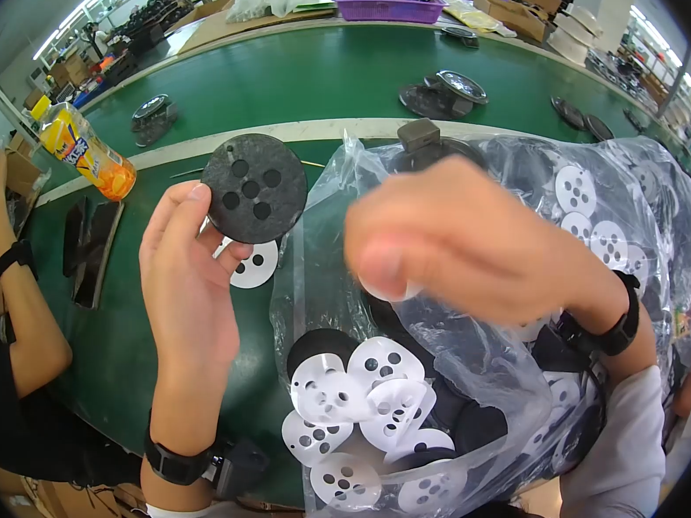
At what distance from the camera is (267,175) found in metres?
0.140

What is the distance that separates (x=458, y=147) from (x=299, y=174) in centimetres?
19.6

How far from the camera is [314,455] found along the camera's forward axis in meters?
0.178

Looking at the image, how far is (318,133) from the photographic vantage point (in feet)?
1.001

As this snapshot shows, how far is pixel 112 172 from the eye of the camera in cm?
26.1

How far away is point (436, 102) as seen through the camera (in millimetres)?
321

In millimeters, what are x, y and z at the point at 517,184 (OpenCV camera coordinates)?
(172, -73, 222)

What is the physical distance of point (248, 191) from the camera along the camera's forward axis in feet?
0.466

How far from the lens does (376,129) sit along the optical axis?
302 mm

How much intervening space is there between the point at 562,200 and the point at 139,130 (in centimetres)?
66.7

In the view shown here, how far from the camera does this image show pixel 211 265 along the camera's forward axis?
169mm

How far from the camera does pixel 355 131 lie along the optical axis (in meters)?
0.304

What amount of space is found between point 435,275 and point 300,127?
0.976 ft

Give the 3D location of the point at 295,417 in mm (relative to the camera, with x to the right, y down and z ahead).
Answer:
(-40, 130, 191)

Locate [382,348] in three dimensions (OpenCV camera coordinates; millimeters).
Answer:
(30, 72, 210)
